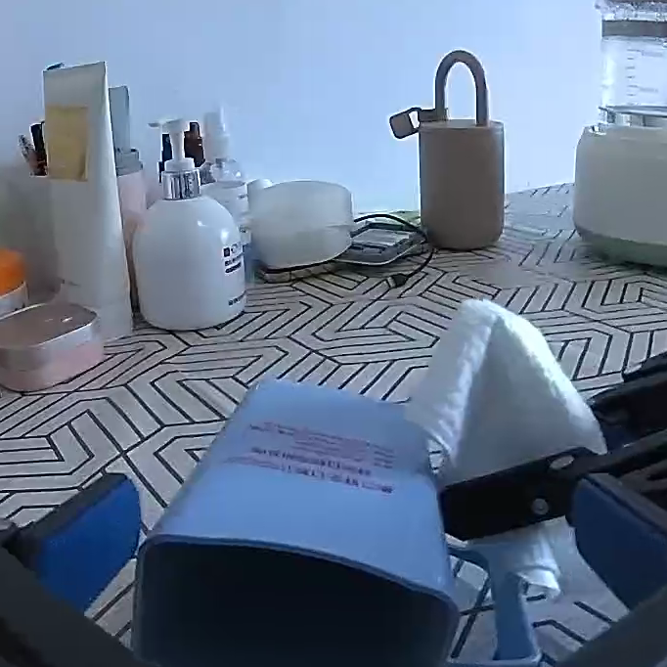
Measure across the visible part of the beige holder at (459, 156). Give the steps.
Real span ≈ 15.1 cm
Opposite edges: (434, 89), (485, 246)
Apparent span = sqrt((485 - 434)^2 + (246 - 89)^2) = 165 px
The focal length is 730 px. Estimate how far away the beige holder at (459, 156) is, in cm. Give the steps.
Distance = focal length * real span / apparent span = 730 * 15.1 / 165 = 66.8 cm
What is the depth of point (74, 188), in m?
0.436
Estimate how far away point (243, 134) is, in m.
0.658
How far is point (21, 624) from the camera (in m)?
0.072
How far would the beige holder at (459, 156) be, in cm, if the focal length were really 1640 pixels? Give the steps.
Distance = focal length * real span / apparent span = 1640 * 15.1 / 165 = 150.1 cm
